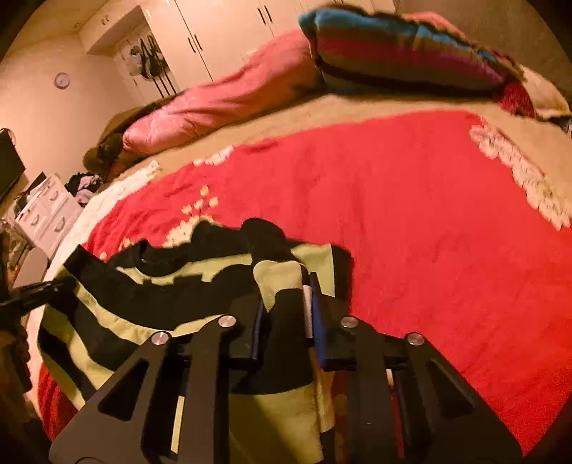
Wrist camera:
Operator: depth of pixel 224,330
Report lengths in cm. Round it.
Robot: 7 cm.
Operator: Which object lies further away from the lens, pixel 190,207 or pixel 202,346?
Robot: Pixel 190,207.
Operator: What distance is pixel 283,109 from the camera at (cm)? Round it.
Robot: 57 cm.
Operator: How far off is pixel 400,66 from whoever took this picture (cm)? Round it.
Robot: 35 cm.
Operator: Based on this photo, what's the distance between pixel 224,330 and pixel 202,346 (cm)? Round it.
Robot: 1 cm.
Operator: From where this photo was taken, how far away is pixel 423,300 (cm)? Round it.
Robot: 13 cm.
